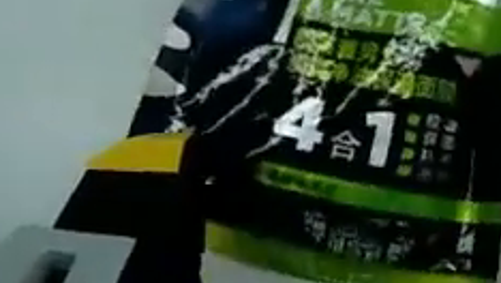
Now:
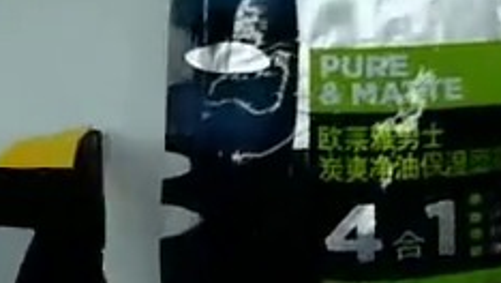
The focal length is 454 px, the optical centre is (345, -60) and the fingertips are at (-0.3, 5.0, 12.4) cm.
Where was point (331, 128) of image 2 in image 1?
[307, 31]
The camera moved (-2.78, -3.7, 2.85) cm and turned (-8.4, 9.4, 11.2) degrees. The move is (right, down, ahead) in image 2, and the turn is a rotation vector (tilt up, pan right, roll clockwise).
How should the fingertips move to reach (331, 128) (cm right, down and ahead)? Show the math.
Same point in image 1: (307, 31)
Lens distortion: noticeable, but triangulation still works here
Corrected for the turn = (307, 31) rotated by (8.4, -9.4, -11.2) degrees = (244, -22)
Disparity in y = -22 - 128 = -150 px
Pixels from centre = -22 - (-60) = 38 px
Depth = (focal length · move down - pixels from centre · move ahead) / disparity = (454 · (-3.7) - 38 · 2.85) / (-150) = (-1679.8 - 108.3) / (-150) = -1788.1 / (-150) = 11.9 cm
Right of the camera ≈ -0.4 cm
Down from the camera ≈ 5.2 cm
From the fingertips = (right, down, depth) - fingertips = (-0.4, 5.2, 11.9) - (-0.3, 5.0, 12.4) = (-0.1, 0.2, -0.5) cm
Would the fingertips close on that exact spot? yes
